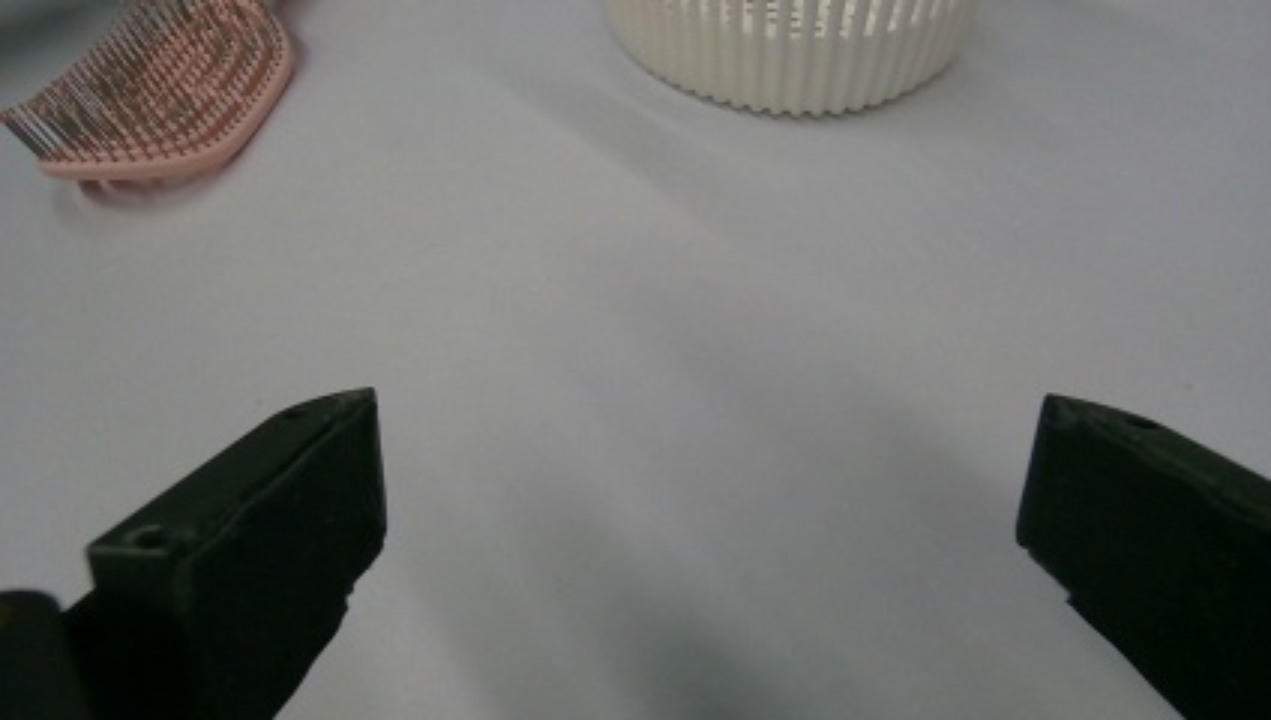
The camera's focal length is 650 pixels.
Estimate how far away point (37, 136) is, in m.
0.26
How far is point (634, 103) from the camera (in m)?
0.25
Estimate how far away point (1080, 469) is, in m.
0.08
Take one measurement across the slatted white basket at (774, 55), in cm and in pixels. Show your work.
Real size ≈ 11.8 cm
Edges: (634, 57), (954, 57)
Size in the image = 954 − 634 = 320 px
